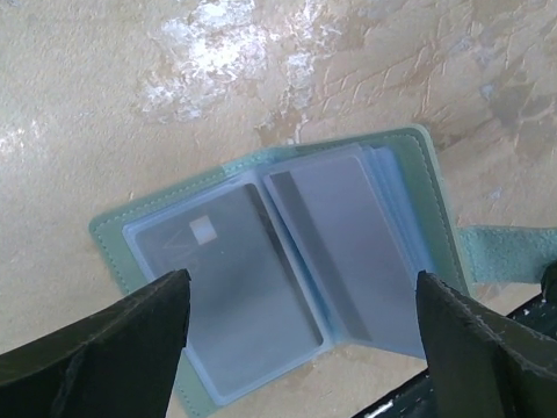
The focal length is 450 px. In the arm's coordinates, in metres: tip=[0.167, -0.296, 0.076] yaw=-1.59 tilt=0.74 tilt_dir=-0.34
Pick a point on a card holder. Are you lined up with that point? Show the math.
Card holder: at (304, 243)
Going straight down, the gripper lands at: (270, 243)
Offset right in the image ≈ 0.014 m
Offset up in the image ≈ 0.001 m
Image right, in the arm's axes = (cos(yaw), sin(yaw)) = (cos(-1.59), sin(-1.59)) = (-0.019, -1.000)
Image up, in the arm's axes = (-sin(yaw), cos(yaw)) = (1.000, -0.019)
Move = offset right × image right + offset up × image up = 0.014 × (-0.019, -1.000) + 0.001 × (1.000, -0.019) = (0.001, -0.014) m
Target = tip + move = (0.167, -0.296) + (0.001, -0.014) = (0.168, -0.310) m
Distance to move = √(0.001² + (-0.014)²) = 0.014 m
Lined up (within 0.02 m)? 0.014 < 0.02, so yes
